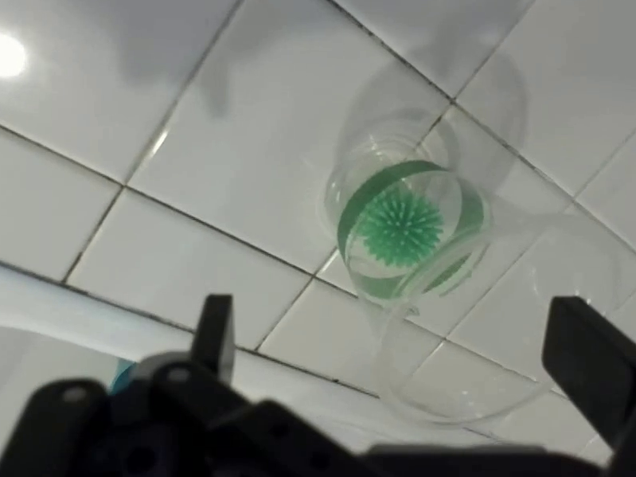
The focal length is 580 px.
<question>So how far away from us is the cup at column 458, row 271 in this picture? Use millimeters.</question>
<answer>The cup at column 458, row 271 sits about 344 mm away.</answer>
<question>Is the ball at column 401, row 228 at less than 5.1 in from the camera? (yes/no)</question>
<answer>No.</answer>
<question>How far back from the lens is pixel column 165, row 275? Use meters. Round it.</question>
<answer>Roughly 0.28 m from the viewpoint.</answer>
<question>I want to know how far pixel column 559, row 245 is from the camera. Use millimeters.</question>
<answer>Somewhere near 360 mm.</answer>
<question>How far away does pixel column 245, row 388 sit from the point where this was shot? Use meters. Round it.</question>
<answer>Roughly 0.33 m from the viewpoint.</answer>
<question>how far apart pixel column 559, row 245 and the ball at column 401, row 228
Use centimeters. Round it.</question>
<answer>It's about 12 cm.</answer>
